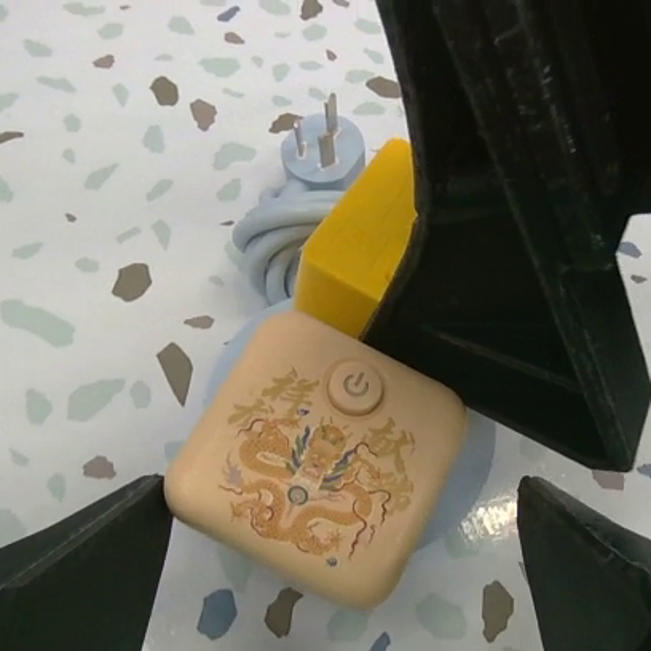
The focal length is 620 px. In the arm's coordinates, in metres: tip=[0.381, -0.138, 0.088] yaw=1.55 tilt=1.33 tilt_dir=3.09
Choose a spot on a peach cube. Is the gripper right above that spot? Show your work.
Peach cube: pixel (311, 479)
Where the gripper would land: (344, 490)
Gap right in the picture ≈ -0.008 m
Gap up in the picture ≈ -0.001 m
Picture right, in the arm's axes = (cos(yaw), sin(yaw)) = (cos(1.55), sin(1.55)) = (0.021, 1.000)
Picture up, in the arm's axes = (-sin(yaw), cos(yaw)) = (-1.000, 0.021)
Move = gap right * picture right + gap up * picture up = -0.008 * (0.021, 1.000) + (-0.001) * (-1.000, 0.021) = (0.001, -0.008) m
Goal = tip + move = (0.381, -0.138) + (0.001, -0.008) = (0.382, -0.146) m
Length of the move = sqrt(0.001^2 + (-0.008)^2) = 0.008 m
Lined up (within 0.02 m)? 0.008 < 0.02, so yes
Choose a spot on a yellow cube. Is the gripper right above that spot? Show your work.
Yellow cube: pixel (361, 241)
Where the gripper would land: (344, 490)
Gap right in the picture ≈ 0.001 m
Gap up in the picture ≈ 0.063 m
Picture right, in the arm's axes = (cos(yaw), sin(yaw)) = (cos(1.55), sin(1.55)) = (0.021, 1.000)
Picture up, in the arm's axes = (-sin(yaw), cos(yaw)) = (-1.000, 0.021)
Move = gap right * picture right + gap up * picture up = 0.001 * (0.021, 1.000) + 0.063 * (-1.000, 0.021) = (-0.063, 0.002) m
Goal = tip + move = (0.381, -0.138) + (-0.063, 0.002) = (0.318, -0.136) m
Length of the move = sqrt((-0.063)^2 + 0.002^2) = 0.063 m
Lined up (within 0.02 m)? 0.063 >= 0.02, so no
